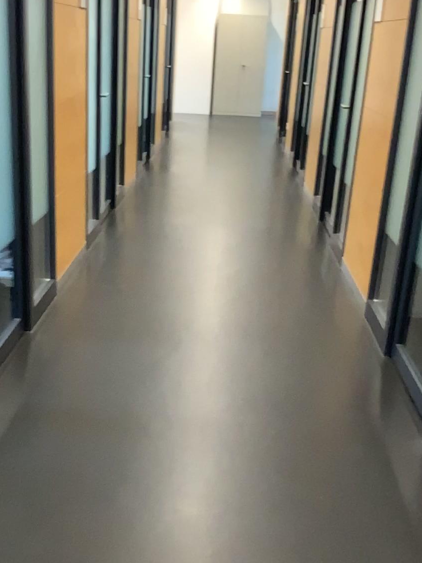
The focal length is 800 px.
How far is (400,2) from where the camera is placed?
444 cm

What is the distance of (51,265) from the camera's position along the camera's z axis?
4695 mm

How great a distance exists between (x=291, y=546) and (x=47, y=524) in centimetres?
77

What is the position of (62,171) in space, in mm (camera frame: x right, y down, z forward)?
(-886, -653, 4799)

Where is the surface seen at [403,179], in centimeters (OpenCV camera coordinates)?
(93, -49, 396)

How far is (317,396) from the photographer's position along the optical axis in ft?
11.5

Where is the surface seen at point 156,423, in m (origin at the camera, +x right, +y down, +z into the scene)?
(-0.22, 0.56, 3.15)

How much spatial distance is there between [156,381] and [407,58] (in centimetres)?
212

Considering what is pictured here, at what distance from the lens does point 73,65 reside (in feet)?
15.7

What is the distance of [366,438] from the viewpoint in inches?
125

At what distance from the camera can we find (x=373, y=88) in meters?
4.95

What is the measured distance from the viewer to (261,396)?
346 centimetres

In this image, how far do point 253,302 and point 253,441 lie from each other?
175 centimetres

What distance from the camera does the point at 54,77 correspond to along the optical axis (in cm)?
456

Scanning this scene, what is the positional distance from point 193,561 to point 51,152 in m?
2.87

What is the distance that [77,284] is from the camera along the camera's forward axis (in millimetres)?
4931
